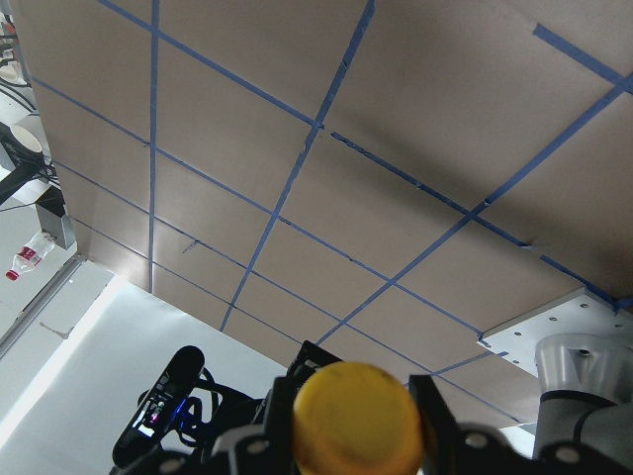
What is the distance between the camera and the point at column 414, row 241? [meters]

around 0.711m

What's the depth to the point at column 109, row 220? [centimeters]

around 110.0cm

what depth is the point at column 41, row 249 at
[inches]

around 54.8in

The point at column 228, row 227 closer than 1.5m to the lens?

yes

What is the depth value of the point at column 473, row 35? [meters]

around 0.439m

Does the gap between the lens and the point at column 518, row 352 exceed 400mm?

yes

